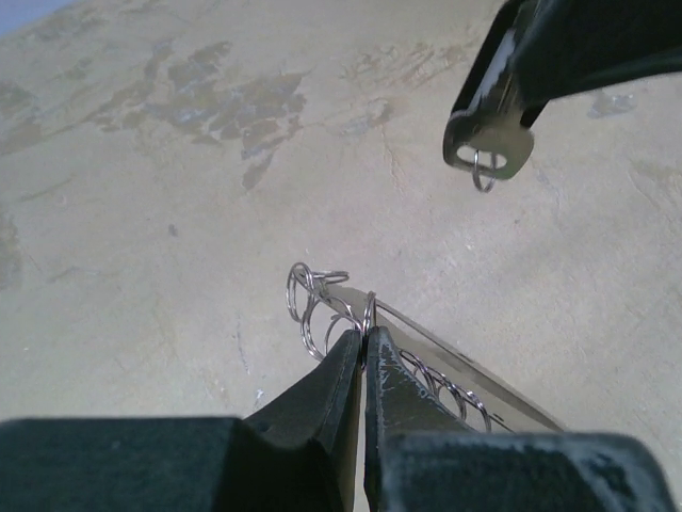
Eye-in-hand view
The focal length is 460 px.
camera-to-pixel column 159, row 347 distance - 26.1 cm
measured depth of pixel column 545, row 290 - 23.5 cm
z offset pixel column 41, row 48 from pixel column 396, row 322 - 20.1 cm
spatial distance pixel column 371, row 63 to pixel column 41, row 48 - 30.8 cm
depth reading for pixel column 507, row 425 - 20.5 cm
pixel column 371, row 63 farther than pixel column 502, row 299 by - 12.0 cm
point-to-point distance pixel column 545, row 290–pixel column 396, row 322 - 8.1 cm
